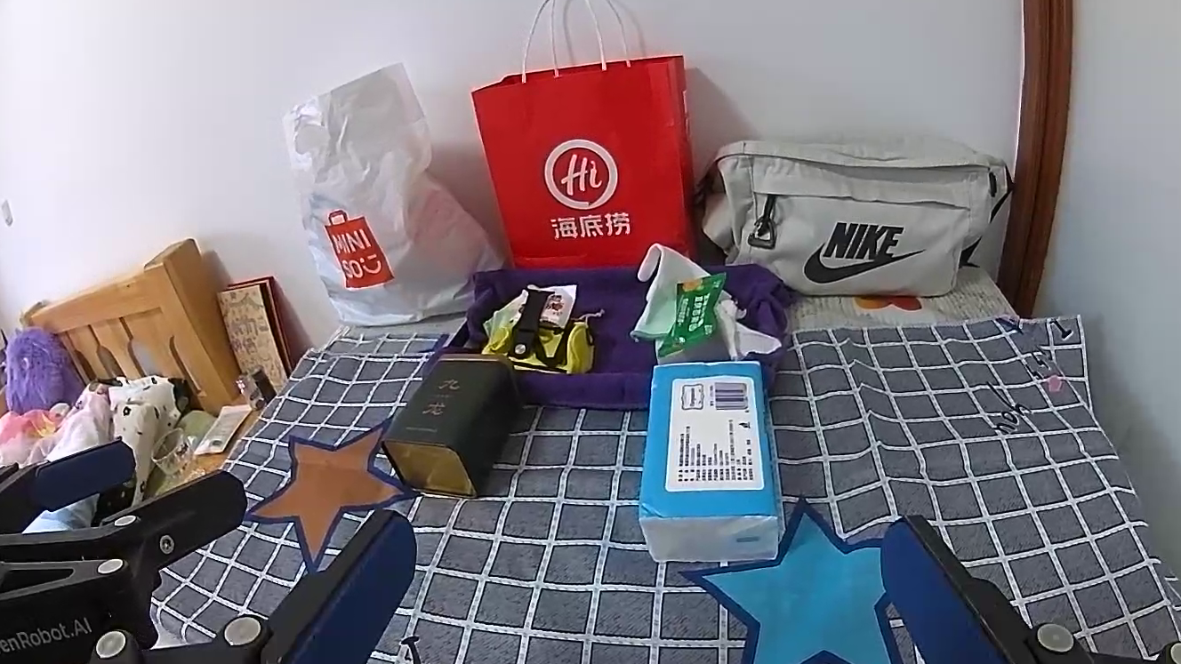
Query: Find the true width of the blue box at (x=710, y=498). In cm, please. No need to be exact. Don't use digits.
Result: nine centimetres
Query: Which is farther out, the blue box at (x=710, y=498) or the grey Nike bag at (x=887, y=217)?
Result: the grey Nike bag
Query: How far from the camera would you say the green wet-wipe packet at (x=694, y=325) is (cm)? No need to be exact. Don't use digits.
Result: fifty-one centimetres
